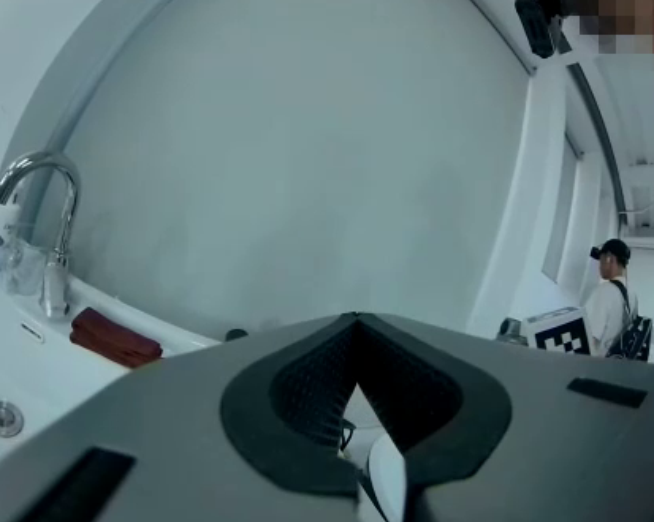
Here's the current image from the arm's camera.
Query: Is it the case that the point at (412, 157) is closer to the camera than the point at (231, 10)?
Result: Nope
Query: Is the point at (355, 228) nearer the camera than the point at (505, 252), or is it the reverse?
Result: The point at (355, 228)
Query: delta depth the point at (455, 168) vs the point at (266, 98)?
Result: Approx. 28.8 centimeters
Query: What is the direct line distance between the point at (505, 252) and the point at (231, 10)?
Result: Approx. 145.6 centimeters
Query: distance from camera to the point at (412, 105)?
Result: Approx. 67.4 centimeters
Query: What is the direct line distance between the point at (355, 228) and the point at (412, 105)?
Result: Approx. 49.4 centimeters
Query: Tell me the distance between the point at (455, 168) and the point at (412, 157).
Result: Approx. 23.5 centimeters
